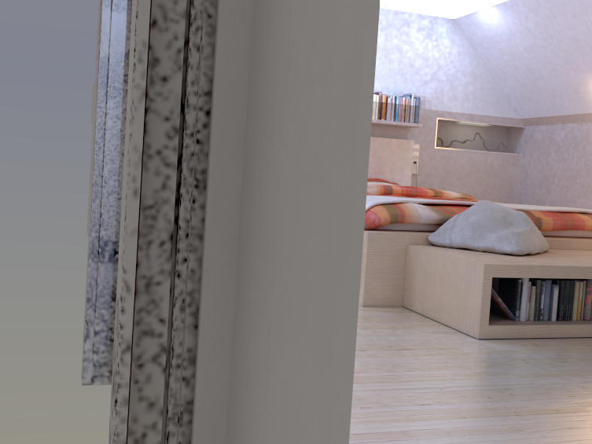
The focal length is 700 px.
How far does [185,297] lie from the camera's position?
1.08 m

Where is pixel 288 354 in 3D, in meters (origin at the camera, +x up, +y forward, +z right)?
(-0.16, 0.83, -0.01)

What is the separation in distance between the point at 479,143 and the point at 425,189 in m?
2.01

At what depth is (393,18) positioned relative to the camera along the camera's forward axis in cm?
654

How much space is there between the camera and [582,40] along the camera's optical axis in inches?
220

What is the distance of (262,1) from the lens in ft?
3.25

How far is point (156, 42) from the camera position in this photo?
1.03m

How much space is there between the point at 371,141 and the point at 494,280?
3202 millimetres

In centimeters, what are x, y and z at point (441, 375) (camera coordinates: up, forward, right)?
(-49, 226, 47)

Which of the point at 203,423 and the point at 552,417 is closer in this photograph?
the point at 203,423

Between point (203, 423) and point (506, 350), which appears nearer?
point (203, 423)

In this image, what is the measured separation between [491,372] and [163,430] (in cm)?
152

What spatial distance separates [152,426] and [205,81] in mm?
536

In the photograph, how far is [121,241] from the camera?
1017mm

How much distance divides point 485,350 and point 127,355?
1.90 m

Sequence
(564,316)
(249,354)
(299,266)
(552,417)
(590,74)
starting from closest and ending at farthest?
(299,266) < (249,354) < (552,417) < (564,316) < (590,74)

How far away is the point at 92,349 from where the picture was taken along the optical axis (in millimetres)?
1924

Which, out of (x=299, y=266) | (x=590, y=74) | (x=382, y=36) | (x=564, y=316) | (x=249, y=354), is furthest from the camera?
(x=382, y=36)

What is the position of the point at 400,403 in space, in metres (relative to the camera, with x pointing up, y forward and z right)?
(-0.50, 1.94, 0.29)

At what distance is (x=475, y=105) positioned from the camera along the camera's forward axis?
6.92 m

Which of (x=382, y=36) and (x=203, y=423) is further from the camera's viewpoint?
(x=382, y=36)

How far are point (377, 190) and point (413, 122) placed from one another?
1366mm

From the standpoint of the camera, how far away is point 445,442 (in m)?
1.68
